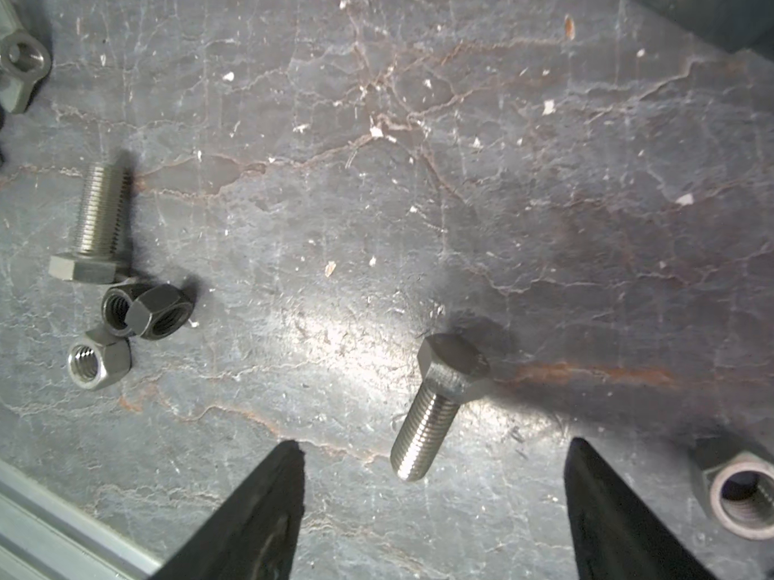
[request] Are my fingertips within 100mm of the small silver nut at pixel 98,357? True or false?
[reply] false
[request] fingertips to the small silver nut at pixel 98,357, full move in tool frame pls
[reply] 152mm to the left, 31mm down, 74mm forward
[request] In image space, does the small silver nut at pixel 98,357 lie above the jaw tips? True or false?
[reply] true
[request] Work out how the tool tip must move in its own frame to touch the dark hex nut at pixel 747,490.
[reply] 102mm to the right, 31mm down, 13mm forward
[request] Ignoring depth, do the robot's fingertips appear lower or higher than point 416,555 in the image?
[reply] higher
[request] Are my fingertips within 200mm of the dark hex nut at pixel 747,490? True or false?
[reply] true
